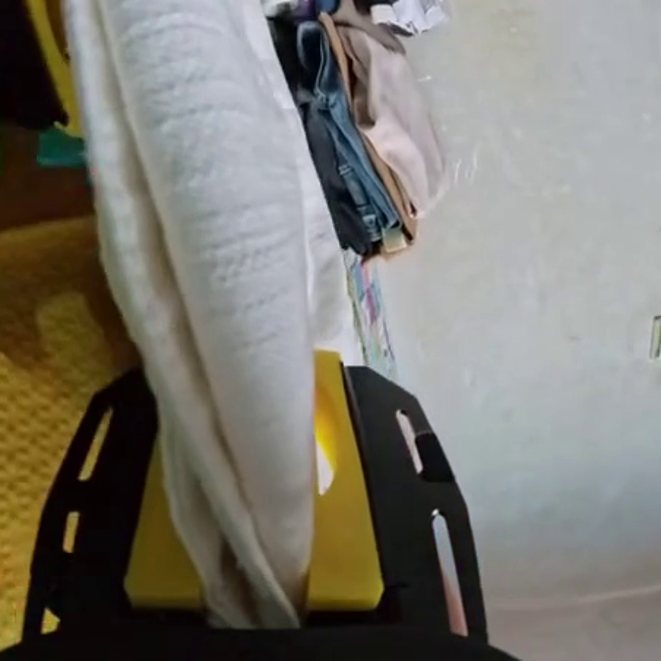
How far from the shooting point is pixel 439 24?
0.922m

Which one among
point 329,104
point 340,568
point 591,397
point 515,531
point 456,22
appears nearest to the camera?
point 340,568

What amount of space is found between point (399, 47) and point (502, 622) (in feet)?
8.271

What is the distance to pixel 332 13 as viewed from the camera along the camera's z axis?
623mm

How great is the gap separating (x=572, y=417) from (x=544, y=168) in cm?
84.0

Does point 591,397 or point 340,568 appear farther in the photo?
point 591,397

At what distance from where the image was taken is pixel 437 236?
1193mm

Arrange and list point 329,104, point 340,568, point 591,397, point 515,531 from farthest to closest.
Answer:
point 515,531 > point 591,397 > point 329,104 > point 340,568

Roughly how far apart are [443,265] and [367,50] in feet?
2.347

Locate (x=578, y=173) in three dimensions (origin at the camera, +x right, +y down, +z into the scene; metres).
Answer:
(0.709, -0.439, 1.027)

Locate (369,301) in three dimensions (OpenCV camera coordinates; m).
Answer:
(0.101, -0.074, 1.072)

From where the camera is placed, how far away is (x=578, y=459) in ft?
4.635

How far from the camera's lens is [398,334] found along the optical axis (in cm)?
135.3

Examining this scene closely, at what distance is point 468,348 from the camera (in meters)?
1.326

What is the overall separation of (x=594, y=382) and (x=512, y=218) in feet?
2.058

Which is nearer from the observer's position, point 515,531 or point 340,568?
point 340,568

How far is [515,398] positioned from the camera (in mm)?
1361

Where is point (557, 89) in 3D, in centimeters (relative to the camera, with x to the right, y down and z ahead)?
(63.9, -64.6, 94.6)

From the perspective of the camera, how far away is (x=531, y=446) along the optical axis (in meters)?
1.431

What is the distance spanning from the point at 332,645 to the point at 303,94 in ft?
2.307

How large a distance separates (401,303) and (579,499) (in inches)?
45.15

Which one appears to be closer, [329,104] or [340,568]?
[340,568]

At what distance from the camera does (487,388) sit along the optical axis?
1.369 metres
